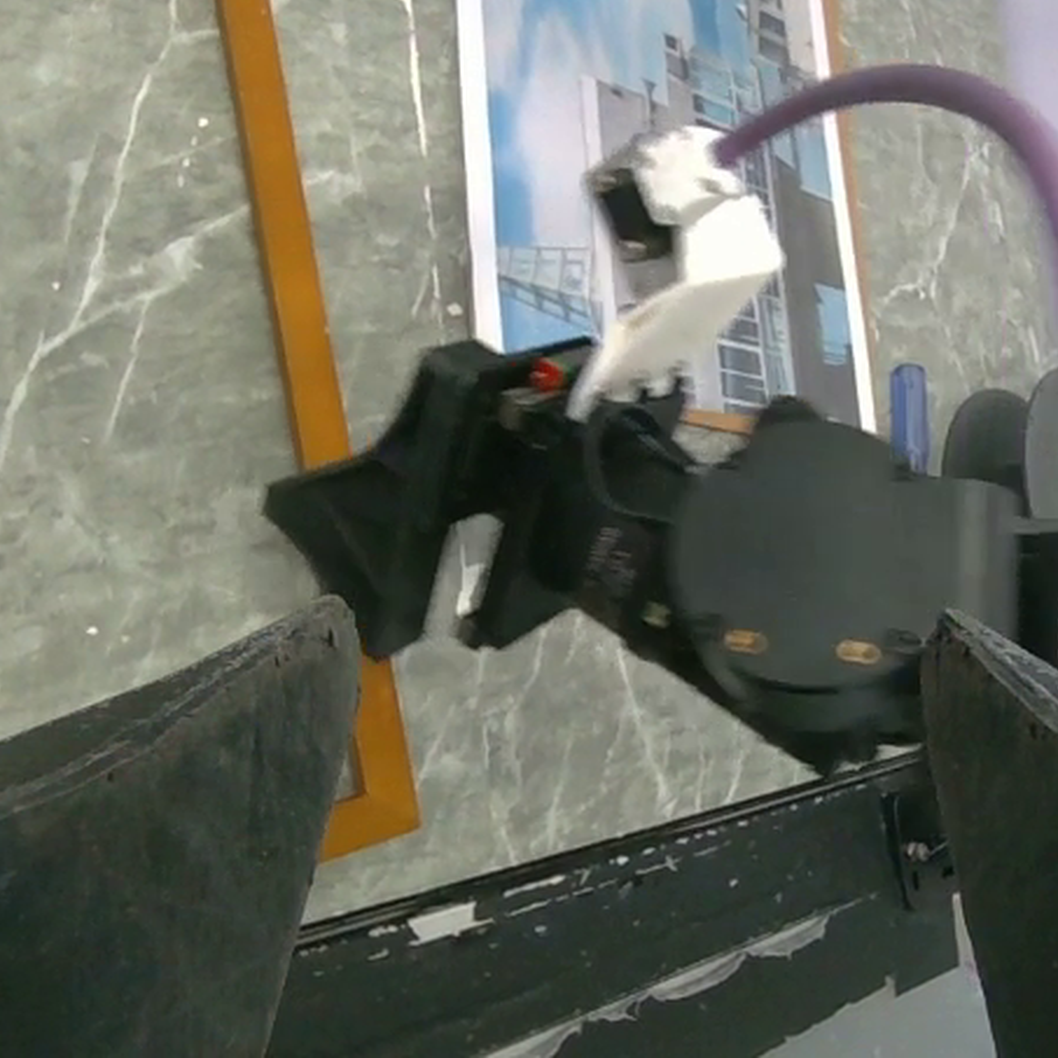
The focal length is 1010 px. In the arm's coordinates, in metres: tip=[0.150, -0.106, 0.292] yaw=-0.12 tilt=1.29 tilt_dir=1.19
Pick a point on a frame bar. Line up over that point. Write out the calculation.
Frame bar: at (279, 244)
Going straight down, the gripper lands at: (127, 723)
Error right in the image ~ 0.025 m
Error up in the image ~ 0.196 m
Image right, in the arm's axes = (cos(yaw), sin(yaw)) = (cos(-0.12), sin(-0.12)) = (0.993, -0.120)
Image up, in the arm's axes = (-sin(yaw), cos(yaw)) = (0.120, 0.993)
Move = error right * image right + error up * image up = 0.025 * (0.993, -0.120) + 0.196 * (0.120, 0.993) = (0.048, 0.192) m
Target = tip + move = (0.150, -0.106) + (0.048, 0.192) = (0.198, 0.086) m
Length of the move = sqrt(0.048**2 + 0.192**2) = 0.198 m
Lined up before moving (within 0.02 m)? 0.198 >= 0.02, so no
